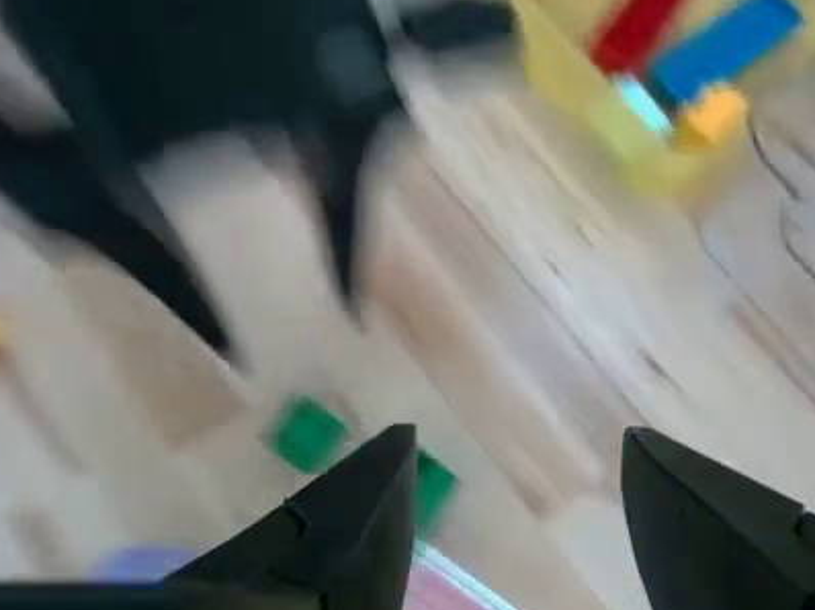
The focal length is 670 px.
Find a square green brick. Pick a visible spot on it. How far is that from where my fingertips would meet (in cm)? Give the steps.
Where the fingertips would meet: pixel (524, 451), depth ≈ 10.9 cm
Square green brick: pixel (310, 430), depth ≈ 33.9 cm
Ahead = object depth − fingertip depth = 33.9 − 10.9 = 23.0 cm
Right of the fingertips ≈ -8.7 cm
Down from the fingertips ≈ 2.9 cm
Total distance = √(ahead² + right² + down²) = √(23.0² + (-8.7)² + 2.9²) = 24.8 cm
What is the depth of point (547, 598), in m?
0.338
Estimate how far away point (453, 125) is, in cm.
39.8
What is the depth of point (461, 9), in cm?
18.6
